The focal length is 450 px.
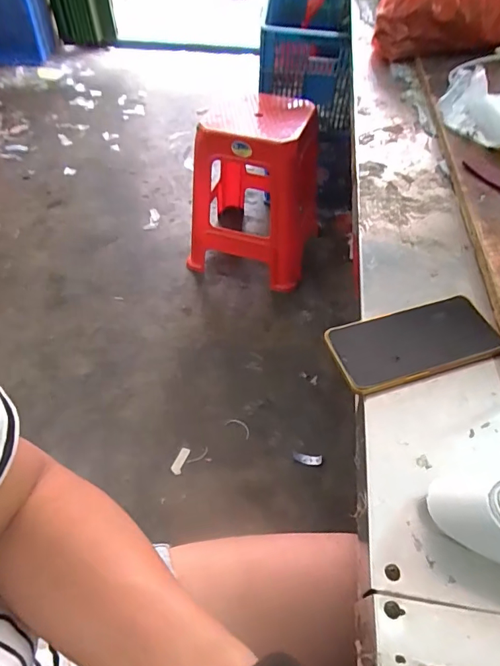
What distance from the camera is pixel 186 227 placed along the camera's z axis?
68.15 inches

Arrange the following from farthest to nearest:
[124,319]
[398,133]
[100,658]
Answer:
[124,319], [398,133], [100,658]

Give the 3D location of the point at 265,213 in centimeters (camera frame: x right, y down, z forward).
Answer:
(6.3, -48.4, 180.2)

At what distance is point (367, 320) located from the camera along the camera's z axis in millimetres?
456

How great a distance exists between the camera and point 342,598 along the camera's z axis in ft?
1.31

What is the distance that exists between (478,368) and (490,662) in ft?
0.77

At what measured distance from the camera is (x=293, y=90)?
1.42 metres

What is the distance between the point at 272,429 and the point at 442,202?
748mm

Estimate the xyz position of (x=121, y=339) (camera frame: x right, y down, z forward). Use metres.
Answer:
(-0.389, 0.019, 1.353)

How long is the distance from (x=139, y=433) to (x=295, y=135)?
2.968ft

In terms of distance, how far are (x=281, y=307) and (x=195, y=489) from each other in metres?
0.65

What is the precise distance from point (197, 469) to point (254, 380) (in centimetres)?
28.6

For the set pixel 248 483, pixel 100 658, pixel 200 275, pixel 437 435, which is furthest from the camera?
pixel 200 275

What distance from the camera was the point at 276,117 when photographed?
1.26 m

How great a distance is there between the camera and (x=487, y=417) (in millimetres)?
385

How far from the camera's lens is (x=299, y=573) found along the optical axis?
0.42 metres

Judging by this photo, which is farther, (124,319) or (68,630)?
(124,319)

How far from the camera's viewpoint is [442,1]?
0.81m

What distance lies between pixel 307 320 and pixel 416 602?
1.14 m

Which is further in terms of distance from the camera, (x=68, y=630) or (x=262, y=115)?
(x=262, y=115)

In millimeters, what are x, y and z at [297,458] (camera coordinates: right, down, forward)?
(120, 313, 1117)

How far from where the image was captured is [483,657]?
27.7 centimetres
